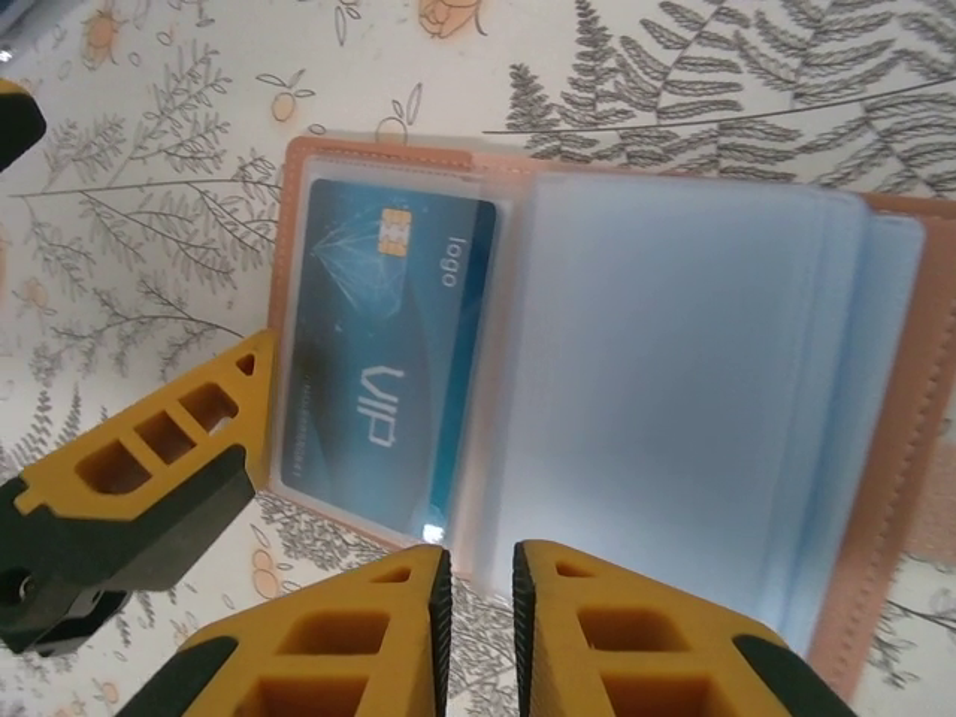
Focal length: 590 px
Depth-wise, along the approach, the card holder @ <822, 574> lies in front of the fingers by 1.7 centimetres.
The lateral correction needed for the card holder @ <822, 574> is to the right.
